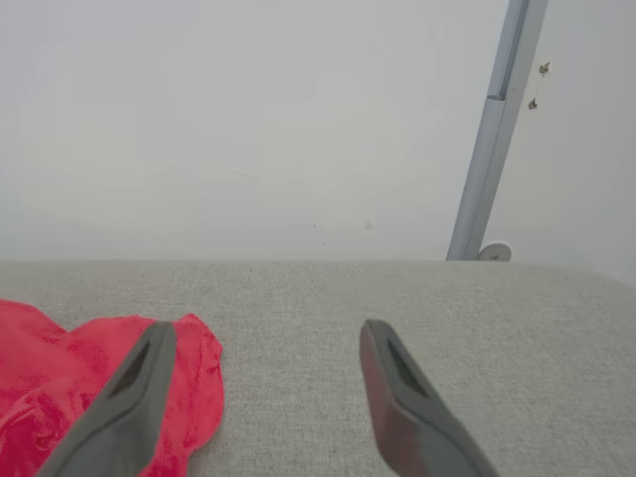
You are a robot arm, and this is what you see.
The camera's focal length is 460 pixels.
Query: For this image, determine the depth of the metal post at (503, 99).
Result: That's 0.544m.
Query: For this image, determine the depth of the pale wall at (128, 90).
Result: That's 0.453m.
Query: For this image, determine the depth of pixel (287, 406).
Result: That's 0.244m.
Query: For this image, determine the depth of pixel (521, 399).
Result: That's 0.269m.
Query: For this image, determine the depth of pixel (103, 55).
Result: That's 0.433m.
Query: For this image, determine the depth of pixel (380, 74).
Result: That's 0.481m.
